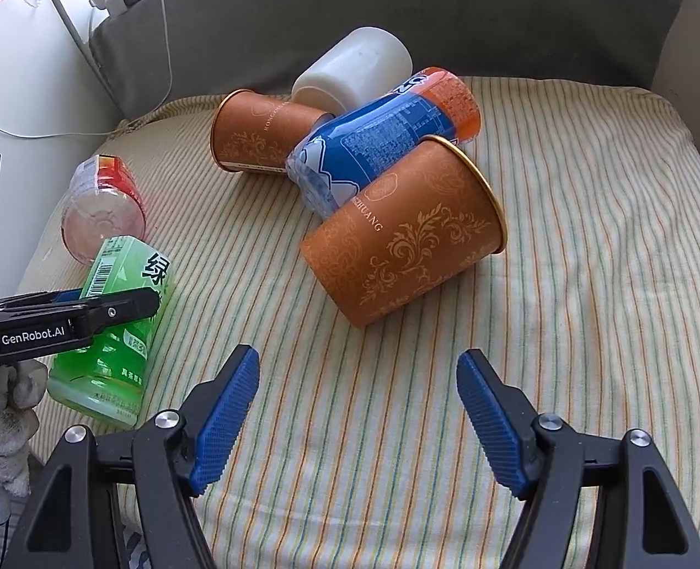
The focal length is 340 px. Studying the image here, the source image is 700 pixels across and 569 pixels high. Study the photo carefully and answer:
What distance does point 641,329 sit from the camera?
136 mm

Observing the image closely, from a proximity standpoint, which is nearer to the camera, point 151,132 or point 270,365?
point 270,365

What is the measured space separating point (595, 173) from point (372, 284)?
192 millimetres

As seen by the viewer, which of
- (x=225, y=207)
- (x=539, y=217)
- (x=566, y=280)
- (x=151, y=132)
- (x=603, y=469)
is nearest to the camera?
(x=603, y=469)

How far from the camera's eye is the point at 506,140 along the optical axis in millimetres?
230

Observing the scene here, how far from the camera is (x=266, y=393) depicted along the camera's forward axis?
17.6 centimetres

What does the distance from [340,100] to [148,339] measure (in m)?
0.21

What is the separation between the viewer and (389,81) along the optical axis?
24.0 cm

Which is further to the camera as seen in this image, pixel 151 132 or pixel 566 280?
pixel 151 132

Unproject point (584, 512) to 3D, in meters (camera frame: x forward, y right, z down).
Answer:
(0.103, 0.109, 0.110)

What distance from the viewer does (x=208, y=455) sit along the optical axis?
0.233 feet

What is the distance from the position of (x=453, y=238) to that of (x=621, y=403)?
0.13 meters

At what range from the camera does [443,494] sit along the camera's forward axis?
13.1 cm

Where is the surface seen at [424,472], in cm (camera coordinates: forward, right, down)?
(13.8, 3.4, 8.8)

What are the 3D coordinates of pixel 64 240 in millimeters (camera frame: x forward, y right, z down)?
(212, -244, -33)

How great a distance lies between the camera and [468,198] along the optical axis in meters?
0.14

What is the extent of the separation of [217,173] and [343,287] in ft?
0.72

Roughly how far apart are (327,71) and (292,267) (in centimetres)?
14.9

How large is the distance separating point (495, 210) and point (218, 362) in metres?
0.17

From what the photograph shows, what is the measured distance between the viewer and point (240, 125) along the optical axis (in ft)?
0.73

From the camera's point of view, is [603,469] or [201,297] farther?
[201,297]

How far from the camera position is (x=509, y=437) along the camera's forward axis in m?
0.07

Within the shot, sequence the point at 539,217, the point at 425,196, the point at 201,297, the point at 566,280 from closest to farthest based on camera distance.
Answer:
the point at 425,196 < the point at 566,280 < the point at 539,217 < the point at 201,297
